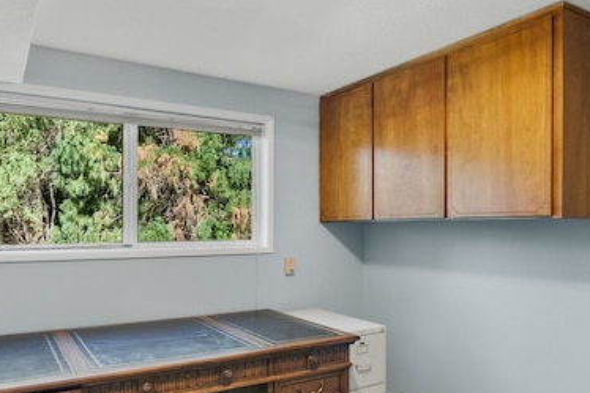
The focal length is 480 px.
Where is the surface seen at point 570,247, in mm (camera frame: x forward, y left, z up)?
(2522, -1390, -264)

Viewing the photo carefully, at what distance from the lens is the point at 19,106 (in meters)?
2.57

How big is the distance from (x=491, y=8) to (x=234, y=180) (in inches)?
71.8

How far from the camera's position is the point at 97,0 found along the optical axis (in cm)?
205

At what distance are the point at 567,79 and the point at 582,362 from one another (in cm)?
137

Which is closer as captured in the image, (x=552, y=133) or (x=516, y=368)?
(x=552, y=133)

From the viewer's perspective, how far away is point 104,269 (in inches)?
105

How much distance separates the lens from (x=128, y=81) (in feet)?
9.22

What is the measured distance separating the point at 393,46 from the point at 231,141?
124 centimetres

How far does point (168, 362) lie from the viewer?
6.40 ft

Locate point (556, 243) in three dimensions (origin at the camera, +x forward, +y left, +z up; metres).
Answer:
(2.58, -1.35, -0.25)

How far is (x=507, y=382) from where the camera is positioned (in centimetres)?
275

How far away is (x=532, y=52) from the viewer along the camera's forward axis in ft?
7.49

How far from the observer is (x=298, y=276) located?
341 cm

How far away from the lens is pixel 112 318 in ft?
8.72

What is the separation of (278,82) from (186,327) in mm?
1683

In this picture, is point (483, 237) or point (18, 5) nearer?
point (18, 5)

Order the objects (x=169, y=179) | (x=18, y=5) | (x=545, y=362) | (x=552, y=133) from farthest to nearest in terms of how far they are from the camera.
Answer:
(x=169, y=179) > (x=545, y=362) > (x=552, y=133) > (x=18, y=5)

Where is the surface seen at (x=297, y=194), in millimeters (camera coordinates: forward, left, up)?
(3455, -9, 3)

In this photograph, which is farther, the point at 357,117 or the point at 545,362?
the point at 357,117

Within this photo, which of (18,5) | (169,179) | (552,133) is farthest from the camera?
(169,179)

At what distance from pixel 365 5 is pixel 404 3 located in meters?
0.17

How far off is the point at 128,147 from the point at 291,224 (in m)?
1.21
